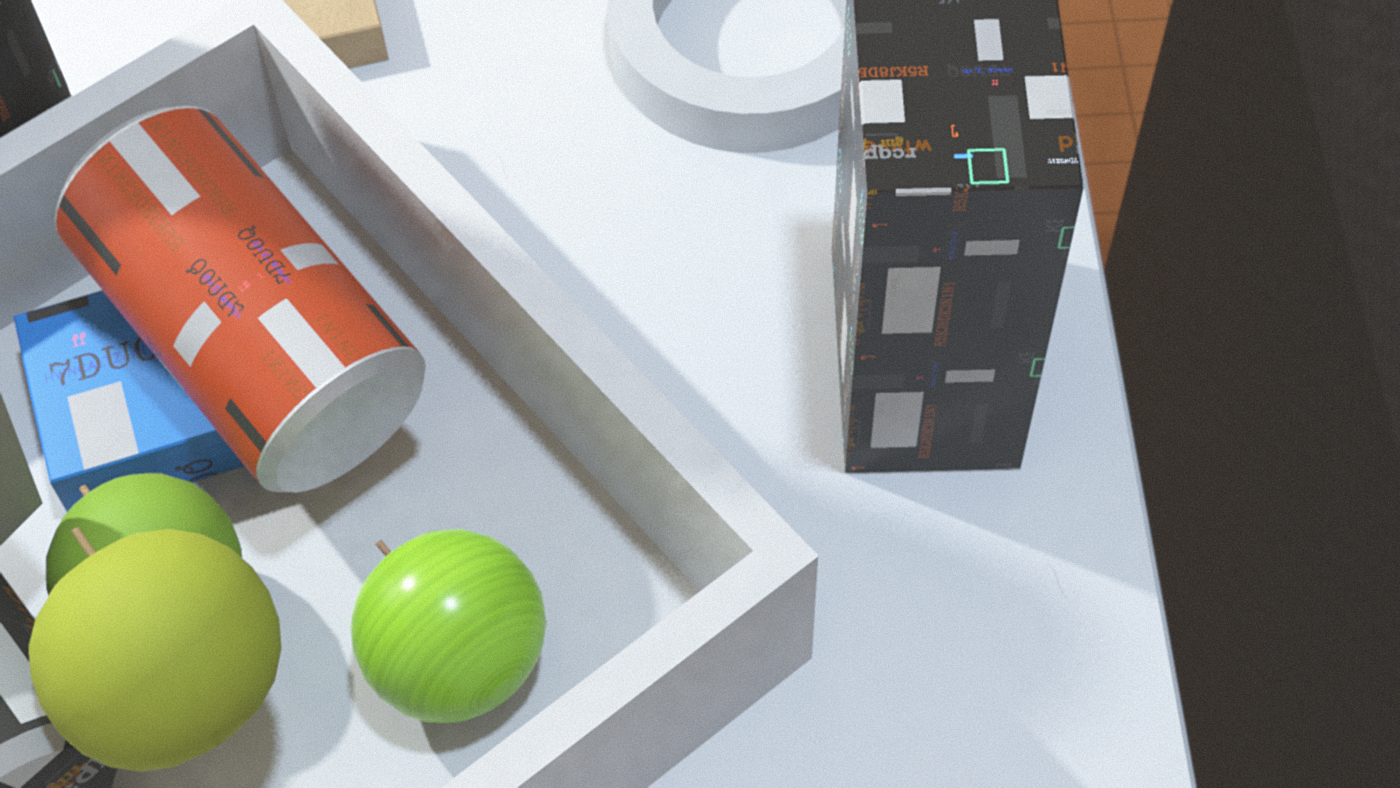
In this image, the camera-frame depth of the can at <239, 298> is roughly 26 inches.
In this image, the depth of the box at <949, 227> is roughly 24 inches.
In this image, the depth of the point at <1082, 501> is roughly 29 inches.
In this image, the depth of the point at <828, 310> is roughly 31 inches.
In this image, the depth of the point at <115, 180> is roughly 27 inches.
